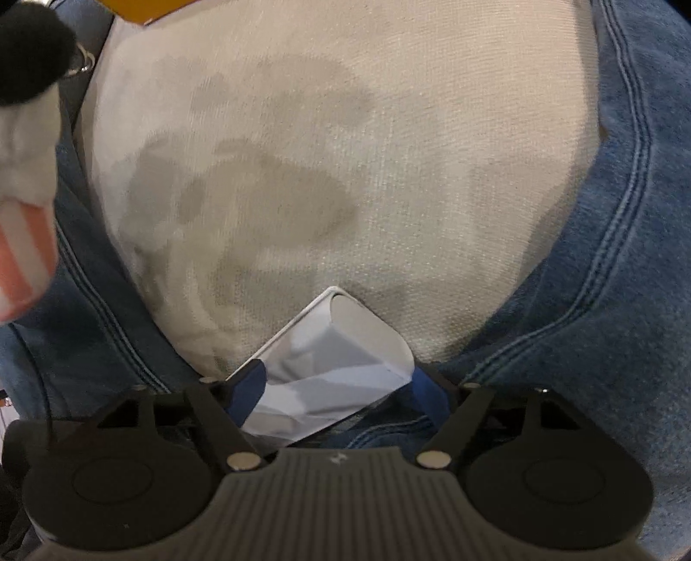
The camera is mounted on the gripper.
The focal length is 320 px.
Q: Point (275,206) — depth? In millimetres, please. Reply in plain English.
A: Relative to the camera, point (275,206) sits at a depth of 152 mm.
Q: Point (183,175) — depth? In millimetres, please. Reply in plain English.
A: Relative to the camera, point (183,175) sits at a depth of 163 mm.
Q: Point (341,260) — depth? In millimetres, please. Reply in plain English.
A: Relative to the camera, point (341,260) sits at a depth of 146 mm.
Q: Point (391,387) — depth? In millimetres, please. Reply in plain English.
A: Relative to the camera, point (391,387) sits at a depth of 124 mm.
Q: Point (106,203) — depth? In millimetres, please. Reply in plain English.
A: Relative to the camera, point (106,203) sits at a depth of 180 mm.
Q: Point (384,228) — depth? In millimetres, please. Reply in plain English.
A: Relative to the camera, point (384,228) sits at a depth of 137 mm.
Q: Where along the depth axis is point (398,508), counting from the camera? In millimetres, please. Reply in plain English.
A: As far as I can tell, point (398,508) is 42 mm from the camera.
